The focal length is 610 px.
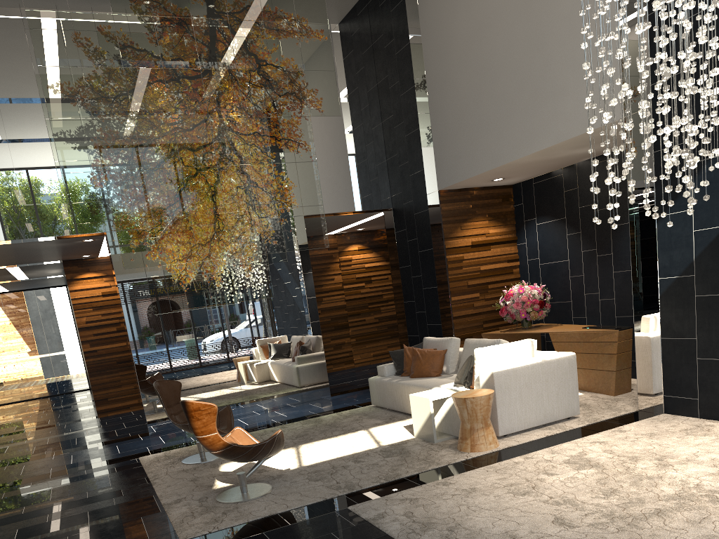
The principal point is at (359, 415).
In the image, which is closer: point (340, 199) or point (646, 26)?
point (646, 26)

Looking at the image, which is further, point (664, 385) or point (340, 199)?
point (340, 199)

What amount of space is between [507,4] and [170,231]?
4.62m

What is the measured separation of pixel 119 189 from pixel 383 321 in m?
6.88

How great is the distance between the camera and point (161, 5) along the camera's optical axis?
23.4 feet

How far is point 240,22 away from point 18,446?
22.2ft

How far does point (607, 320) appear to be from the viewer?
7923 millimetres

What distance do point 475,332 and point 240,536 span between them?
18.9 feet

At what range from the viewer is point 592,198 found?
304 inches

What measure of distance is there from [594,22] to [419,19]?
10.5 ft

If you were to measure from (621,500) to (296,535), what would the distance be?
7.13ft

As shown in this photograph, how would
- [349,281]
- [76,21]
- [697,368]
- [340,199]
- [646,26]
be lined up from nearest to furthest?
[646,26]
[697,368]
[76,21]
[340,199]
[349,281]

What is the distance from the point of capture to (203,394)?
8825mm

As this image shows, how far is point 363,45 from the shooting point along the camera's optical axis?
9.19m

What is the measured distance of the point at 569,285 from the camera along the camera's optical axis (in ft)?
27.5

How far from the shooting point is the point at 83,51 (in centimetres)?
687

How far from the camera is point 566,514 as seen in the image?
3855 mm

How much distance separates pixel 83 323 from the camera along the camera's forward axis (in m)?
10.7

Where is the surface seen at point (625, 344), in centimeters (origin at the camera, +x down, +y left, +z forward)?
(-80, -304, 691)

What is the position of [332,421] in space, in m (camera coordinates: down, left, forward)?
(0.08, 0.35, 7.73)

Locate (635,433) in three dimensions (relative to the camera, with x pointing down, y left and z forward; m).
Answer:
(0.16, -2.45, 5.37)

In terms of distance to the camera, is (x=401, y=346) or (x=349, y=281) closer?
(x=401, y=346)

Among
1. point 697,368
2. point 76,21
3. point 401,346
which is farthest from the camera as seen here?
point 401,346
